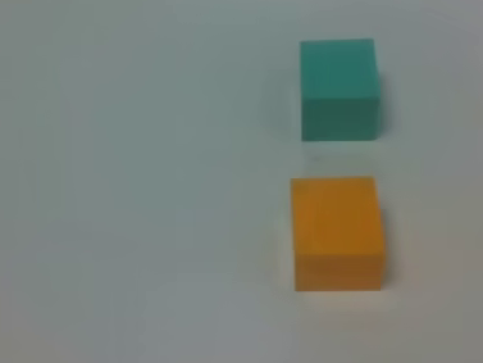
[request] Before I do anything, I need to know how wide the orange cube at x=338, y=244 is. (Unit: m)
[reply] 0.039
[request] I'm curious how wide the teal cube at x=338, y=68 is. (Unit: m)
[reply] 0.038
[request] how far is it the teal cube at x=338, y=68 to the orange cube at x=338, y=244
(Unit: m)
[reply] 0.098
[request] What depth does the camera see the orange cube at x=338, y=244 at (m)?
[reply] 0.345
